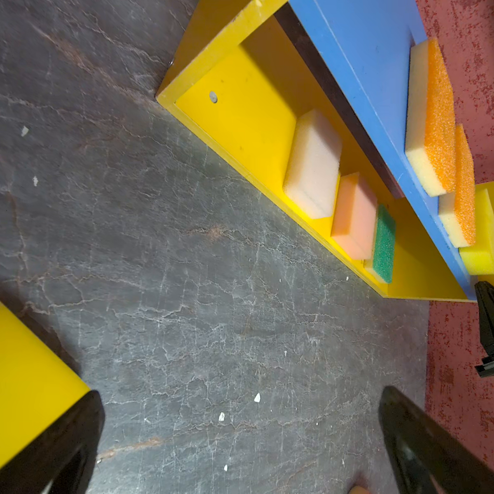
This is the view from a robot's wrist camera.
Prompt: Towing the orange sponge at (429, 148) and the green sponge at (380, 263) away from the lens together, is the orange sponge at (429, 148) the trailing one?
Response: Yes

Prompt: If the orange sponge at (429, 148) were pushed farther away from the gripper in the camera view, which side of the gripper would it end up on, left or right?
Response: Right

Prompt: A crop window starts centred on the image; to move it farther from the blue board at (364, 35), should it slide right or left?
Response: Left

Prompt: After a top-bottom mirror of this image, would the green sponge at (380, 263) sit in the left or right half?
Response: Right

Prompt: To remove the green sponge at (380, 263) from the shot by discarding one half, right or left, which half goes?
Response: Right

